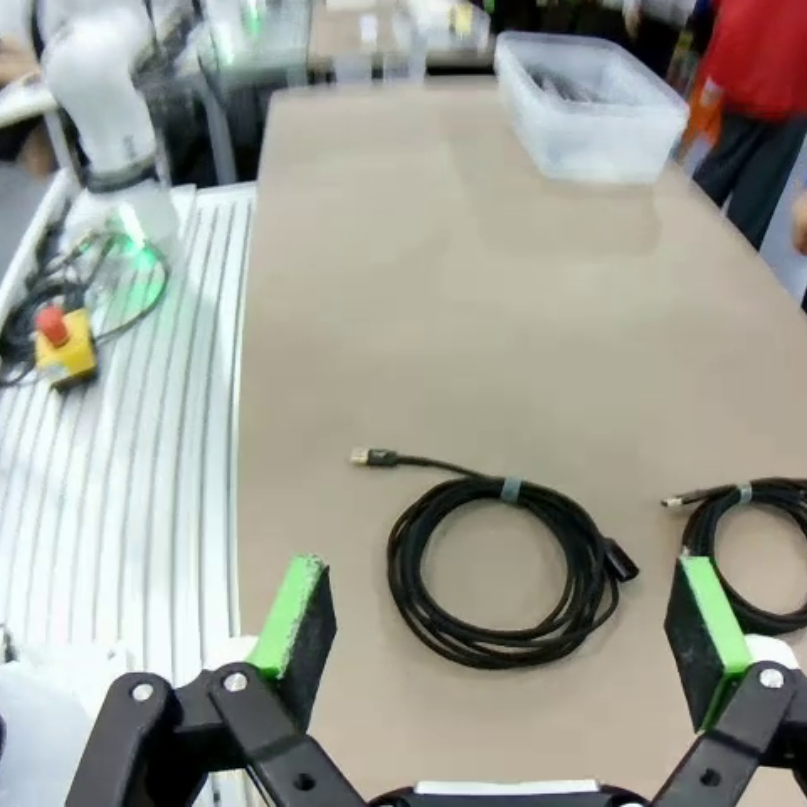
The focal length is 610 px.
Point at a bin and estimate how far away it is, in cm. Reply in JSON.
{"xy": [587, 118], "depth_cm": 66.8}
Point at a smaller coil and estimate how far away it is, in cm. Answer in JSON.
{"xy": [774, 533], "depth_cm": 43.9}
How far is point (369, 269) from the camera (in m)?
0.61
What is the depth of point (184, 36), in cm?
171.1
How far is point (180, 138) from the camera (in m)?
2.29
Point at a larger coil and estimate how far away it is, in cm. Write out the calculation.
Location: (501, 569)
Edge pixels: (387, 548), (617, 600)
Span in the image = √((617 - 387)² + (600 - 548)²) = 236 px
True span ≈ 16.1 cm
Distance = focal length · true span / span in the image = 610 · 16.1 / 236 = 41.6 cm
